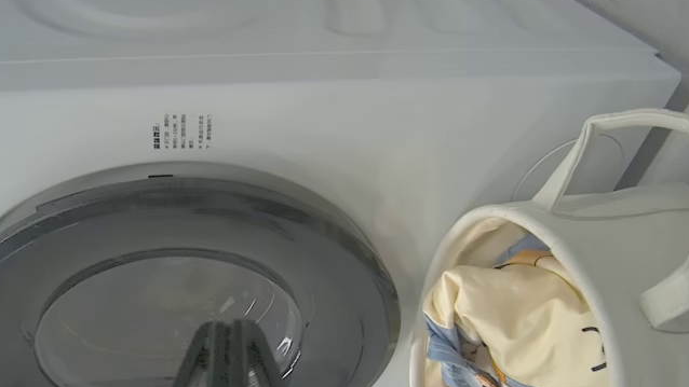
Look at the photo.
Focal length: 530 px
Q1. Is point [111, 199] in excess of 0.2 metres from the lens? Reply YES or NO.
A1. YES.

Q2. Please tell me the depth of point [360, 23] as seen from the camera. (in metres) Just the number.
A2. 0.548

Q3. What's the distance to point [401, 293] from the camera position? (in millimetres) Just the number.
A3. 625

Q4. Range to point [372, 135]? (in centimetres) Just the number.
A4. 48.1

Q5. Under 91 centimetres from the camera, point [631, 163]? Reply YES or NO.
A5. YES.

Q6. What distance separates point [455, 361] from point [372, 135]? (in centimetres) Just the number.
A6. 21.8

